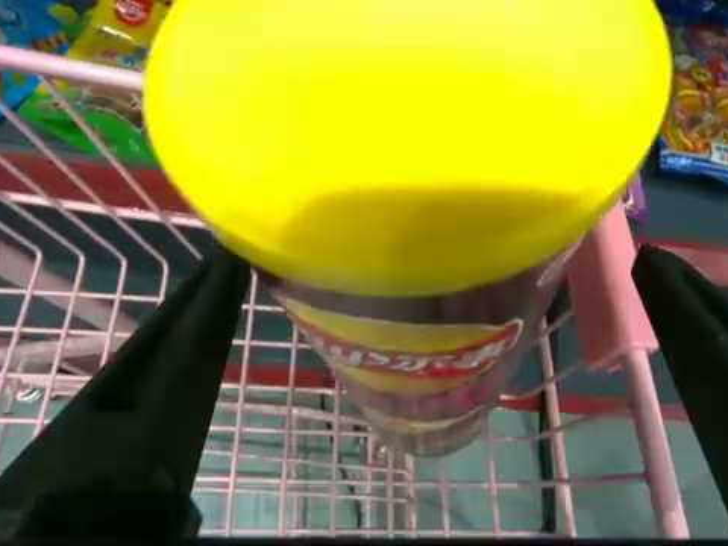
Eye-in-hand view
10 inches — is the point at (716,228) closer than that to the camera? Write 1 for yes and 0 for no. 0
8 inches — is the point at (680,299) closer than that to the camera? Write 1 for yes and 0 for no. 1
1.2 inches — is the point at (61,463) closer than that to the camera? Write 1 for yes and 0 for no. 0
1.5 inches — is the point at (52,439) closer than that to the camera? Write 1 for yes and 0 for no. 0
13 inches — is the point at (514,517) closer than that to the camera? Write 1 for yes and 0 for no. 0
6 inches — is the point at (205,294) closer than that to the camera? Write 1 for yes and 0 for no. 1
